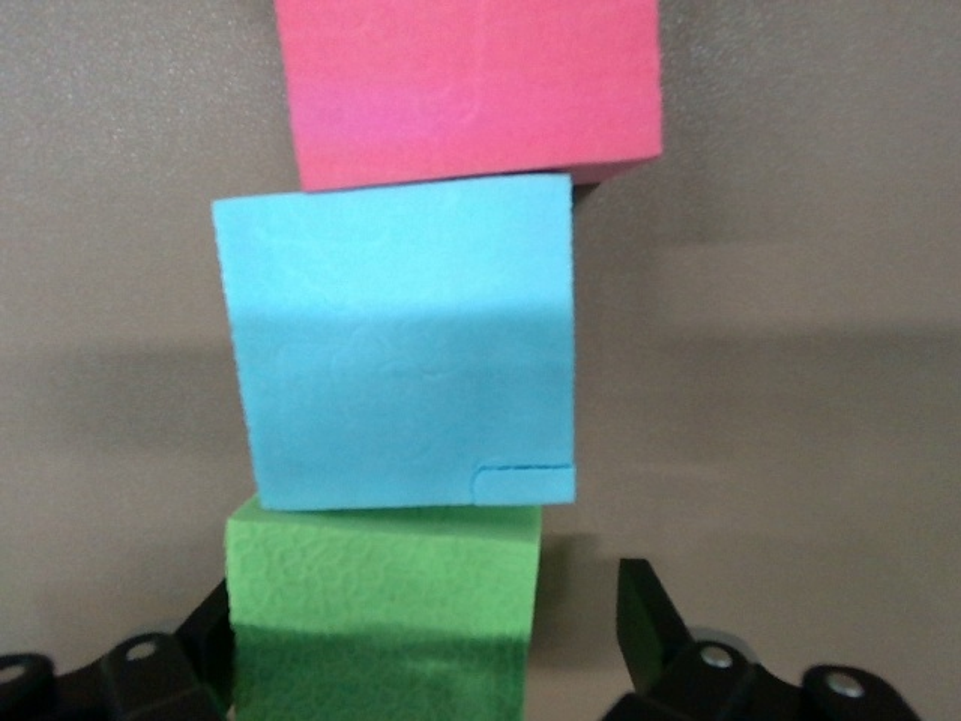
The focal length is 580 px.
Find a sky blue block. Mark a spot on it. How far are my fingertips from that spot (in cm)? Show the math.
Where the fingertips would meet: pixel (448, 587), depth ~ 16.4 cm
Sky blue block: pixel (401, 314), depth ~ 9.9 cm
Forward = object depth - fingertip depth = 9.9 - 16.4 = -6.5 cm
Right of the fingertips ~ -0.4 cm
Down from the fingertips ~ -7.1 cm
Distance = sqrt(forward**2 + right**2 + down**2) = sqrt((-6.5)**2 + (-0.4)**2 + (-7.1)**2) = 9.6 cm
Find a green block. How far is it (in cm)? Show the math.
Position in the image: (392, 615)
Edges: (230, 609), (532, 609)
Size in the image = 532 - 230 = 302 px
True size ~ 6.0 cm
Distance = focal length * true size / size in the image = 580 * 6.0 / 302 = 11.5 cm
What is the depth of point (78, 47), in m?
0.15
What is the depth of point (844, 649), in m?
0.17
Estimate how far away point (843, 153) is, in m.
0.14
